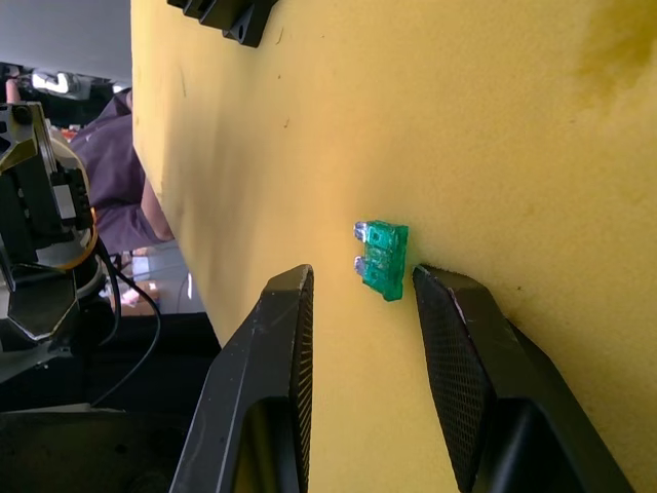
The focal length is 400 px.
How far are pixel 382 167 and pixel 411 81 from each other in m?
0.022

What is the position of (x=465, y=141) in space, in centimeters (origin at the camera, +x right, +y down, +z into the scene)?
(2.8, -2.1, 8.1)

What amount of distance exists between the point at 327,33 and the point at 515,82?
0.234 feet

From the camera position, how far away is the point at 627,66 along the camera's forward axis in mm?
57

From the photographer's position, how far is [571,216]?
6.5 cm

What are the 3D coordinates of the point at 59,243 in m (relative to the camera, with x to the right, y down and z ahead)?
(-0.153, 0.000, 0.226)

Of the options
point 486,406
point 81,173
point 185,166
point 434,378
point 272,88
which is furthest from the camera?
point 185,166

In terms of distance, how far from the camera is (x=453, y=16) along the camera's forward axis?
0.267ft

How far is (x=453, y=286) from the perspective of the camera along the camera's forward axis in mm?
79

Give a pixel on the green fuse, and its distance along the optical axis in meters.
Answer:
(385, 259), 0.100 meters

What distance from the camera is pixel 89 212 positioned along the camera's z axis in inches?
8.73

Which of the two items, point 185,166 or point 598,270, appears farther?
point 185,166

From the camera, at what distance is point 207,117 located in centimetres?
23.6

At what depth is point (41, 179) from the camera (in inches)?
8.05

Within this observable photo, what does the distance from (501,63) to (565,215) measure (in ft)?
0.099

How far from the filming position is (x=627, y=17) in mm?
57

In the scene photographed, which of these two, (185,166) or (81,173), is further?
(185,166)
